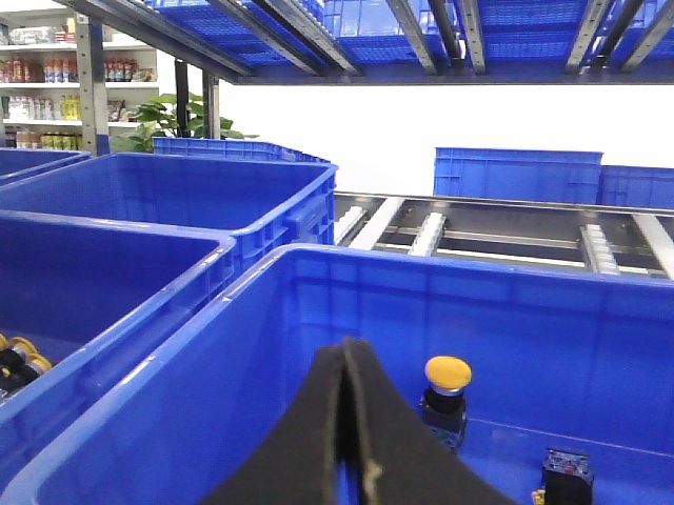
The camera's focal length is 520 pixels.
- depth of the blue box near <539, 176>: 143.7 cm
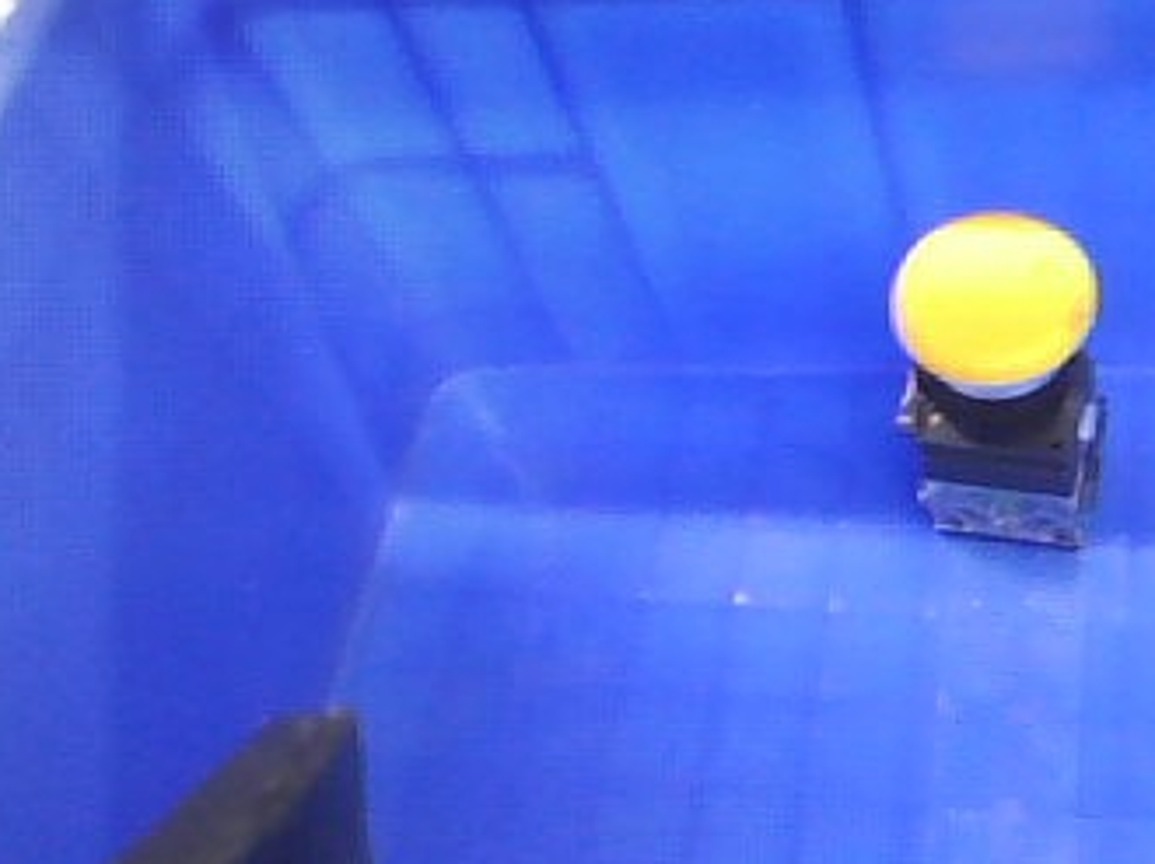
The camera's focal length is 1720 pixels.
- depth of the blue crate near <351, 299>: 39.9 cm
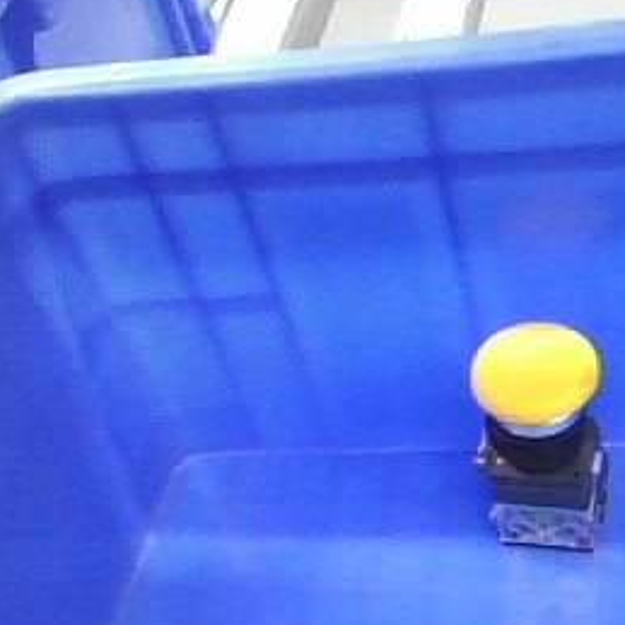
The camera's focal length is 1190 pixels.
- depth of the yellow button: 35.4 cm
